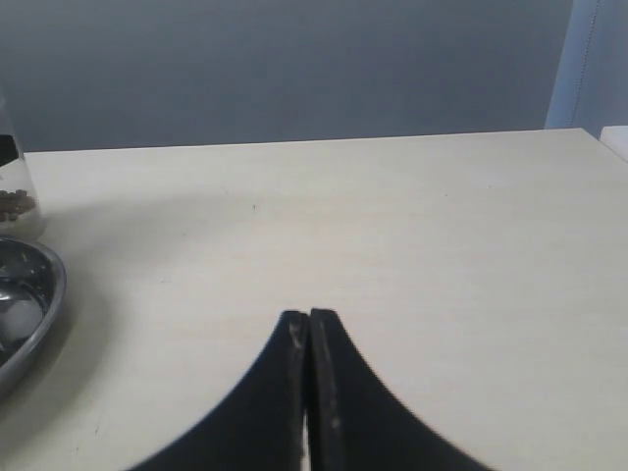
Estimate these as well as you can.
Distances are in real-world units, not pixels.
- straight-line distance the point at column 57, row 215 to the point at column 129, row 296: 18 cm.
- the point at column 487, row 259 distance from the point at column 474, row 81: 60 cm.
- proximity winner the point at column 129, row 296 vs the point at column 275, row 62: The point at column 129, row 296.
